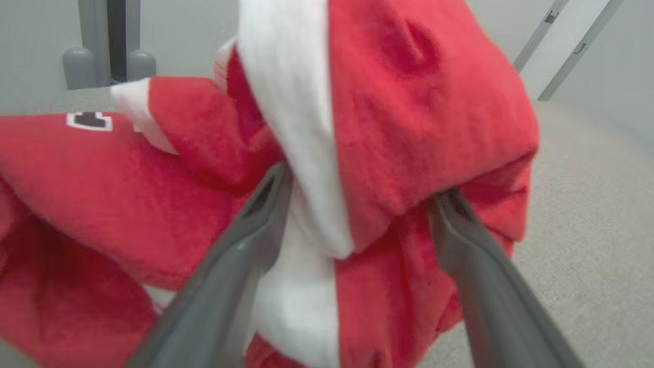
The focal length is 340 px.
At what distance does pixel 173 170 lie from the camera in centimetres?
12.1

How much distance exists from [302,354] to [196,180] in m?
0.07

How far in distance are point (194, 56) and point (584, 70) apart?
1020 millimetres

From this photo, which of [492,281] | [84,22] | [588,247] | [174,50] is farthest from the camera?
[174,50]

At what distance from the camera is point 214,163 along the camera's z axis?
0.11 m

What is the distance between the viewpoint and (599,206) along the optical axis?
12.62 inches

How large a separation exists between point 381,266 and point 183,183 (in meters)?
0.07

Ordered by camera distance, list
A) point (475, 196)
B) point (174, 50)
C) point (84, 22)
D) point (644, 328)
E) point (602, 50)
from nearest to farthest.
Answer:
1. point (475, 196)
2. point (644, 328)
3. point (84, 22)
4. point (174, 50)
5. point (602, 50)

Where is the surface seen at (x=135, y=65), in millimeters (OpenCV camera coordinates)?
(-298, -184, 528)

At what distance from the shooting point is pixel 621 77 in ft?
2.50

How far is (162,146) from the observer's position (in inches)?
4.65

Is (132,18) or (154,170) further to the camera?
(132,18)

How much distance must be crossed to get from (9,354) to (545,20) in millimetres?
1282

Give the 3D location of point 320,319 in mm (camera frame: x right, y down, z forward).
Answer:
(-2, 41, 106)

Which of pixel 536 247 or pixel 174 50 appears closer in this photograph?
pixel 536 247

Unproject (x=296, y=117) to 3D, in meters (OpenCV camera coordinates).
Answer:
(-0.008, -0.018, 0.090)

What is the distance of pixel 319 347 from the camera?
105 mm

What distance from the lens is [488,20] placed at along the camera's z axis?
2.731 feet

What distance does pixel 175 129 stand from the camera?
112 millimetres

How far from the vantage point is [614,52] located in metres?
0.78

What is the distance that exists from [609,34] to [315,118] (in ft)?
3.66

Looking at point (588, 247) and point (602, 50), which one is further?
point (602, 50)
